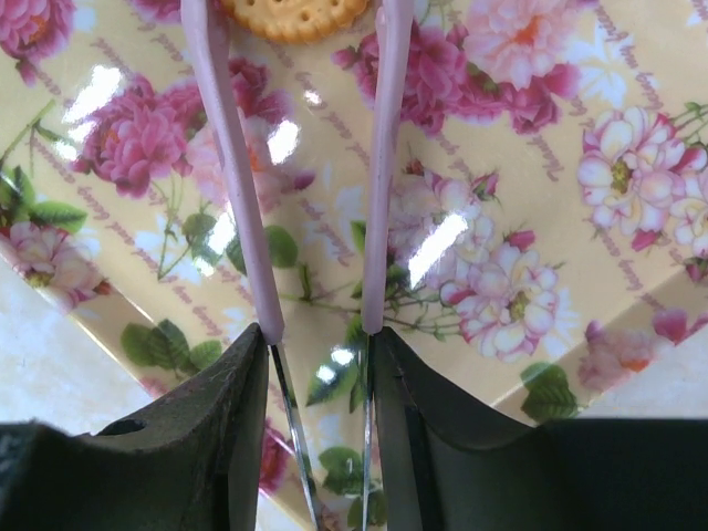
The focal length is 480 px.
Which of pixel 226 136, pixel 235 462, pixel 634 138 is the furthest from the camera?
pixel 634 138

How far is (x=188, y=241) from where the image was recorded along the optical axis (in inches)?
5.99

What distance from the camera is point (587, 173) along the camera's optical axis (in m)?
0.15

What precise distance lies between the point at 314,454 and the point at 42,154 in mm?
136

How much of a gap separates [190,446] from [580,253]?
13.7cm

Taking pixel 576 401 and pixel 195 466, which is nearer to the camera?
pixel 195 466

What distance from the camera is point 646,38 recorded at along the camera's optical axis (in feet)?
0.46

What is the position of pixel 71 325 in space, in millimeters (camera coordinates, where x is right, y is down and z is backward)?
(-99, 21, -164)

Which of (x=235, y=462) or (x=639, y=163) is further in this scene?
(x=639, y=163)

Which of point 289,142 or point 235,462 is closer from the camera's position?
point 235,462

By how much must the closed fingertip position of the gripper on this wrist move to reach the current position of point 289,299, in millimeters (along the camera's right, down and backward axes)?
(-13, -10, -10)

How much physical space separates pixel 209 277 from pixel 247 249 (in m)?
0.03

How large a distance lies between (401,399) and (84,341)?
128 mm

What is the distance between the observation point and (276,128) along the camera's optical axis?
14.3cm

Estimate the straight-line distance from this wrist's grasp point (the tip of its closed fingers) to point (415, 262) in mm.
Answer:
37

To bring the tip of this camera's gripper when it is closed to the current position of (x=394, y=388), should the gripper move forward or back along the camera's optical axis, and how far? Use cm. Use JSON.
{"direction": "back", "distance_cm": 4.7}

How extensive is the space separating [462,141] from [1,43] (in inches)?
5.46

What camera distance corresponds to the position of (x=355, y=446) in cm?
17.5

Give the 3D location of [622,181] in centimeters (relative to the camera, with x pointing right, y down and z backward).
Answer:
(8.4, -2.6, -15.1)

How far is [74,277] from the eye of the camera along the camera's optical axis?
150 mm

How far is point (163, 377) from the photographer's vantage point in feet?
0.51

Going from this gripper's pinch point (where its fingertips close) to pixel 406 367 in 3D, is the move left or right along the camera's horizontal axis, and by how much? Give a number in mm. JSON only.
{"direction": "right", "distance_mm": 20}

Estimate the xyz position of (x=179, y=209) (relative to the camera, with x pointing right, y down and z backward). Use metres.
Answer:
(-0.055, -0.018, -0.149)

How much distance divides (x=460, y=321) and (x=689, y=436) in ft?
0.42

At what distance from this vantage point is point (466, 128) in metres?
0.14

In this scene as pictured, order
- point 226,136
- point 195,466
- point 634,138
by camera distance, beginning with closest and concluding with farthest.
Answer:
point 195,466 < point 226,136 < point 634,138

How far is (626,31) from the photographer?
13.9cm
